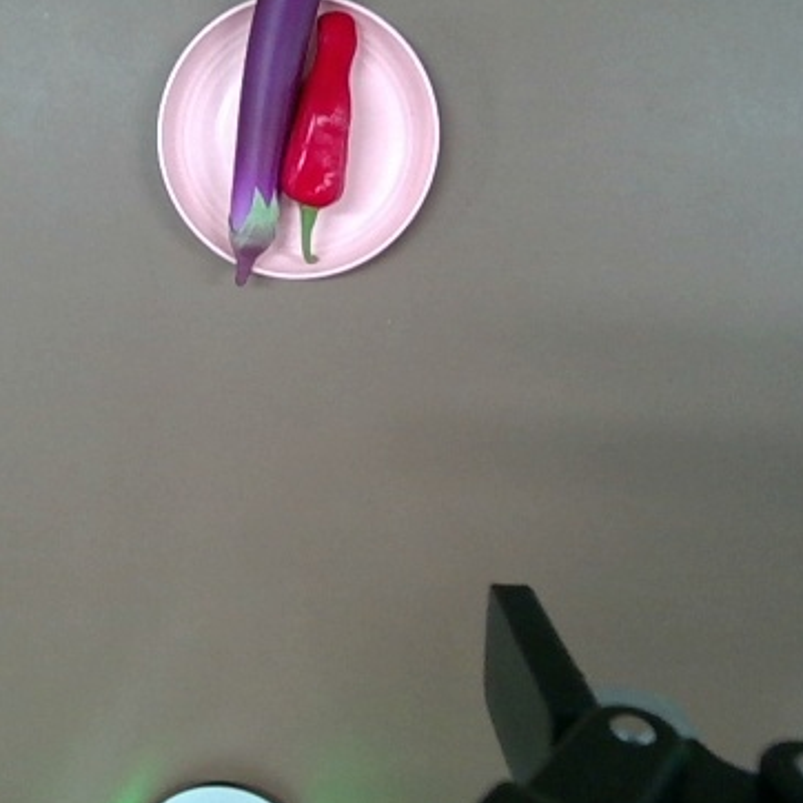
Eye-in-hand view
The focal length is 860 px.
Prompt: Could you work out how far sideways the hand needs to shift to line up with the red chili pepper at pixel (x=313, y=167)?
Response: right: 2.6 cm

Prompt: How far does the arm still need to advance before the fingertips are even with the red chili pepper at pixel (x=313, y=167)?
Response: 42.3 cm

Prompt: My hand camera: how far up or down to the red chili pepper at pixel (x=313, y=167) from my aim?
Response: up: 12.0 cm

